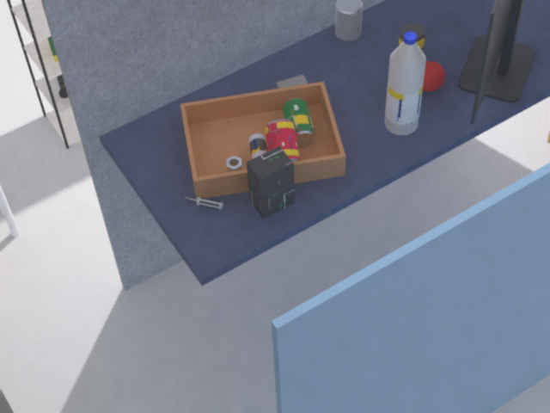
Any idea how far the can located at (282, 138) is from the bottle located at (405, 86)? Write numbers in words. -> One foot
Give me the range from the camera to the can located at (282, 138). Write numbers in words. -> Eight feet
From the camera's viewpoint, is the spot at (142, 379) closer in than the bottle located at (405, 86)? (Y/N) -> N
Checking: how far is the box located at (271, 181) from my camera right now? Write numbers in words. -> Eight feet
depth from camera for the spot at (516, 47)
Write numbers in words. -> Nine feet
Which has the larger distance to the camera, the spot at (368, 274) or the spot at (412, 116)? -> The spot at (412, 116)
